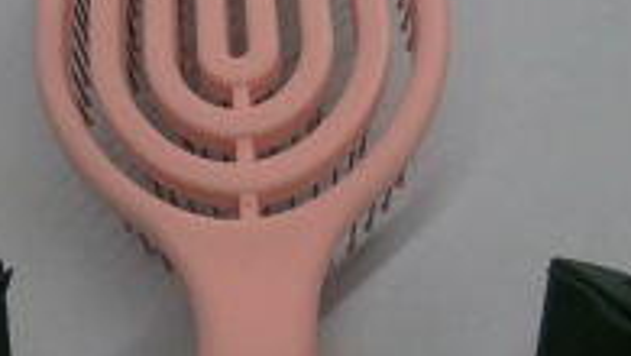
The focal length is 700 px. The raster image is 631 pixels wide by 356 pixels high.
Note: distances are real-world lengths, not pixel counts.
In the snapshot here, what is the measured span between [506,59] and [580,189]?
0.035 m

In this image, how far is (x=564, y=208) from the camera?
0.516 feet

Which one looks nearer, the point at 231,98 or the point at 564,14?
the point at 231,98

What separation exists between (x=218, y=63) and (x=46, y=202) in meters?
0.049

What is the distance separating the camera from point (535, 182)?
160 millimetres

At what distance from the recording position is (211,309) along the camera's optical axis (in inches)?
4.38

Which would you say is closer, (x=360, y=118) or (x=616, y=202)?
(x=360, y=118)

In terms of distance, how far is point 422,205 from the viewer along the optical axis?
0.153 metres

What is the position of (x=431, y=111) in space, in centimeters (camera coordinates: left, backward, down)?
(-1.9, -12.6, -1.1)

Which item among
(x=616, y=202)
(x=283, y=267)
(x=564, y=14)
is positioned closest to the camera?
(x=283, y=267)

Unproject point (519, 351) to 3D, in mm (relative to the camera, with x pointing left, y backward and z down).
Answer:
(-39, -140, 34)

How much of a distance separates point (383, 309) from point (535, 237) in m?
0.036

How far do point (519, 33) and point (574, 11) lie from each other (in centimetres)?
1.6

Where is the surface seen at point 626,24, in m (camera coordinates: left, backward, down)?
(-0.072, -0.184, -0.035)

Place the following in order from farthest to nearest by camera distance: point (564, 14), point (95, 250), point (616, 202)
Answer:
point (564, 14)
point (616, 202)
point (95, 250)

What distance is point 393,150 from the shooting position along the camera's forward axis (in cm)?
12.3

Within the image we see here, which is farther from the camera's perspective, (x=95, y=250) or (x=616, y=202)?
(x=616, y=202)

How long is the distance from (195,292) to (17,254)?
46mm

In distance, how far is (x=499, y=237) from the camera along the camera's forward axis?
0.498 ft

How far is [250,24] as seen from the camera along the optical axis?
0.129 meters

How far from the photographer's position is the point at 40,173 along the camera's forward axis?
14.4cm

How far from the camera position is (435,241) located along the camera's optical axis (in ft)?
0.490

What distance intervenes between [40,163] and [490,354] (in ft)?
0.328
